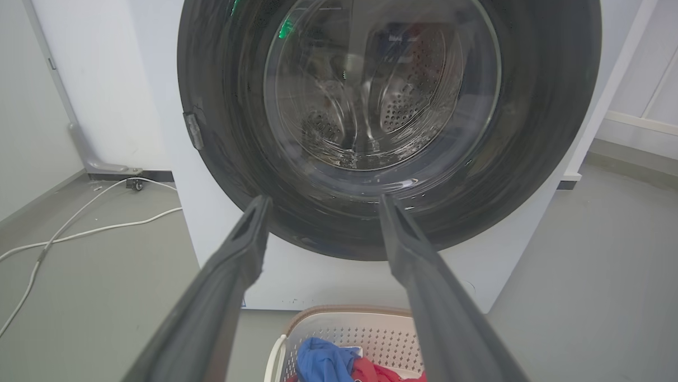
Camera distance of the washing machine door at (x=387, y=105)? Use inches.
16.4 in
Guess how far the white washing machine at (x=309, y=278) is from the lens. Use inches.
21.2 in
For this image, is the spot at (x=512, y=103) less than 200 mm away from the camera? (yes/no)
no
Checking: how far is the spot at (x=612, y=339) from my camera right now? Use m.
0.601 m
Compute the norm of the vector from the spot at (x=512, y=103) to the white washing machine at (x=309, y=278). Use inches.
17.3 in
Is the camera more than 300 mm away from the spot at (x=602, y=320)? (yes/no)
yes
